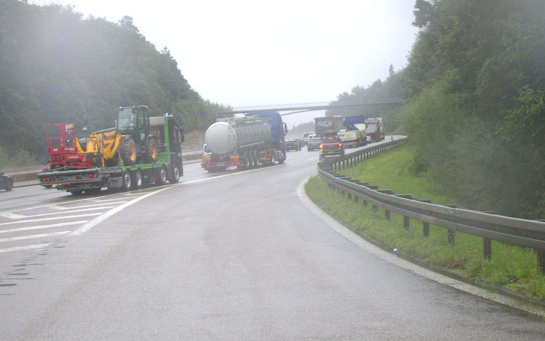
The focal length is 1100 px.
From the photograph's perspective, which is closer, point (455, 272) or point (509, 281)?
point (509, 281)

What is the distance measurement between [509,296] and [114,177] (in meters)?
34.0

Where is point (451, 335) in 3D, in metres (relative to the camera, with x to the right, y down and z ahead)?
(1.52, 1.39, 9.35)

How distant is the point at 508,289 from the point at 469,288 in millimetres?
548

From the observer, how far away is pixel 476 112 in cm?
3756

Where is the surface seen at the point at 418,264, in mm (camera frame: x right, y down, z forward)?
(2009, 1278, 15187)

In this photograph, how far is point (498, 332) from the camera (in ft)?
30.8

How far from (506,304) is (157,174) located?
37.9 meters

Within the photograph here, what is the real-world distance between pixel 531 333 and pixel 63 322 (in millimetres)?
4313

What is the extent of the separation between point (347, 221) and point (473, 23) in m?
9.31

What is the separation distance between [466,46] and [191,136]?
2452 centimetres

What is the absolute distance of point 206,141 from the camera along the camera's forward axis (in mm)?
66271

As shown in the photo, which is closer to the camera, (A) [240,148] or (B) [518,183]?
(B) [518,183]

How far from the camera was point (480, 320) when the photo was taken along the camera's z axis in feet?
33.0

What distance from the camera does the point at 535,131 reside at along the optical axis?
26.6 m

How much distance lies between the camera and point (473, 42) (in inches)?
1215

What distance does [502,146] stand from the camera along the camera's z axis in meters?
26.9

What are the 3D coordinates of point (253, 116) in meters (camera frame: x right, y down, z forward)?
(-1.24, -3.44, 70.38)

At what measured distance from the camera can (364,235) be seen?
66.7 feet

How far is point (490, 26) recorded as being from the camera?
29.5 m

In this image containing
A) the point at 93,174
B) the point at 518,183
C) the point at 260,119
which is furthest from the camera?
the point at 260,119

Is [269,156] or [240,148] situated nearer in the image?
[240,148]

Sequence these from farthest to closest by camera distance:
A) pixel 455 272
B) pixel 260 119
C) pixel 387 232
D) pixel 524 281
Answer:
pixel 260 119
pixel 387 232
pixel 455 272
pixel 524 281
